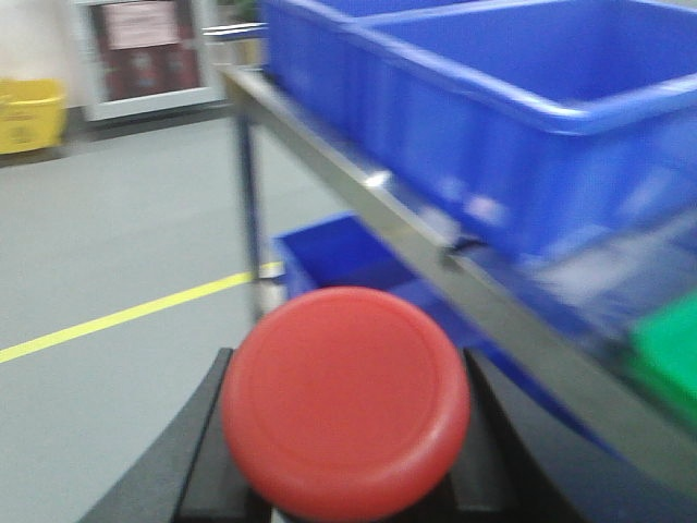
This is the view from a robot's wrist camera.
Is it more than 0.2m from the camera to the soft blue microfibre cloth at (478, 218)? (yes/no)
no soft blue microfibre cloth in this image

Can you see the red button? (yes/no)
yes

